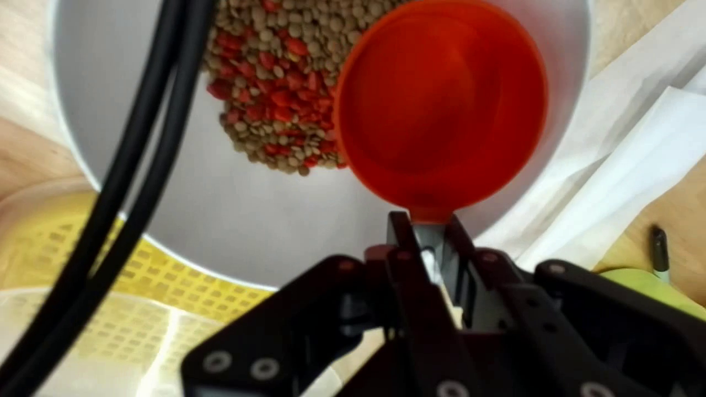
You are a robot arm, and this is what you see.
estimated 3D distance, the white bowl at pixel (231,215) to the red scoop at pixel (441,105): 10.6 cm
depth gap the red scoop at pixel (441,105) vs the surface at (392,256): 5.5 cm
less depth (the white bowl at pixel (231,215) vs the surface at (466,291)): the surface at (466,291)
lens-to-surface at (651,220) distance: 31.1 cm
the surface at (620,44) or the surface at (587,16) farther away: the surface at (620,44)
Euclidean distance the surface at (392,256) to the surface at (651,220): 28.3 cm
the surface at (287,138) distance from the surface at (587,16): 12.5 cm
